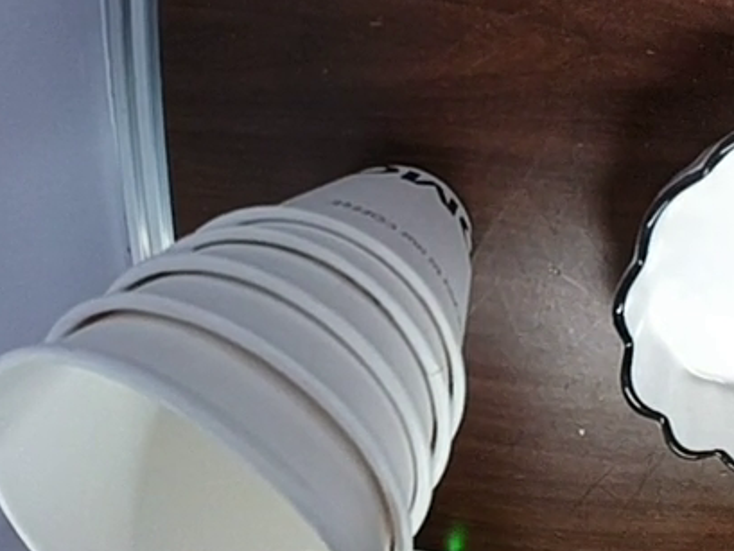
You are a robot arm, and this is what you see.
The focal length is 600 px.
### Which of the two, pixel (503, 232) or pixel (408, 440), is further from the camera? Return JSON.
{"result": "pixel (503, 232)"}

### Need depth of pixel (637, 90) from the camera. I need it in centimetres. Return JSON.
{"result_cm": 20.4}

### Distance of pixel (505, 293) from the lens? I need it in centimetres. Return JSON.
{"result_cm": 25.0}

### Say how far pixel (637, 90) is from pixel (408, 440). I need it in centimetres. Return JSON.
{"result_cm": 17.1}

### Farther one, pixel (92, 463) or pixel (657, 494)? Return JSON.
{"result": "pixel (657, 494)"}

